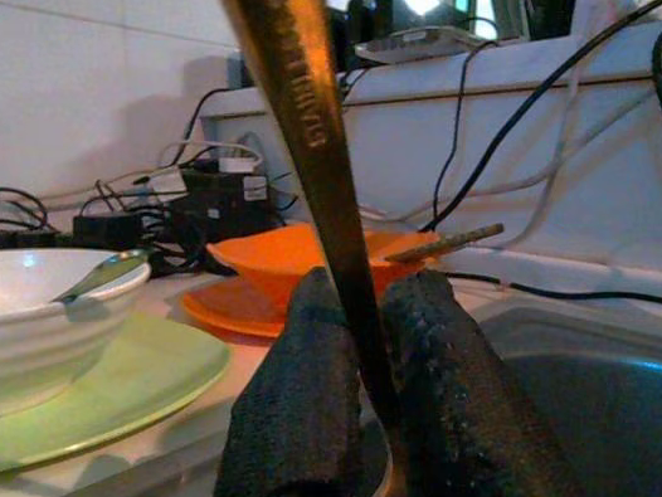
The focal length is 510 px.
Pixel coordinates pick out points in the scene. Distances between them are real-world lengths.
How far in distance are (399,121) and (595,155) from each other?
21.7 cm

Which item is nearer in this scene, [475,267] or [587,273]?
[587,273]

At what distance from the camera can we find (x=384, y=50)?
1.716 ft

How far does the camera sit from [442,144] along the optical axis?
0.528 meters

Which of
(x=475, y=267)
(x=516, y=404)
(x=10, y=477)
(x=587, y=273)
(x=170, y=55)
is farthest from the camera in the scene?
(x=170, y=55)

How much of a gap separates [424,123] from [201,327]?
0.319 metres

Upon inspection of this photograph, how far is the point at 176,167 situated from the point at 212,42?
27.9 cm

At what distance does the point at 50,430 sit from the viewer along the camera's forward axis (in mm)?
241

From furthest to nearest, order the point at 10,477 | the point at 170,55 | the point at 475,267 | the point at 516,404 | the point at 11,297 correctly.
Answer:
the point at 170,55, the point at 475,267, the point at 11,297, the point at 10,477, the point at 516,404

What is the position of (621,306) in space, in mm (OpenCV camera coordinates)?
(244, 49, 419)

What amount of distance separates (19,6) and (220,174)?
0.341m

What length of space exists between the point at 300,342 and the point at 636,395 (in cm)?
34.5

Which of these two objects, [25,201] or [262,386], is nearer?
[262,386]

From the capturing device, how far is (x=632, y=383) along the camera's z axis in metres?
0.335

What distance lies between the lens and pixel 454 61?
501 millimetres

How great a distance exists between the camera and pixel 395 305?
0.087 m

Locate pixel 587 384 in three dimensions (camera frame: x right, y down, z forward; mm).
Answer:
(177, 94, 345)

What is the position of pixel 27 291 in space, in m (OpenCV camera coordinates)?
(-0.190, 0.027, 0.320)

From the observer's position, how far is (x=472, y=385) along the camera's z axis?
0.209 feet

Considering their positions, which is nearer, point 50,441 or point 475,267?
point 50,441

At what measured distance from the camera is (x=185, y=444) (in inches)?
9.32

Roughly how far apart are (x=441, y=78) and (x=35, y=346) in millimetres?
434

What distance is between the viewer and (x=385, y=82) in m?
0.571
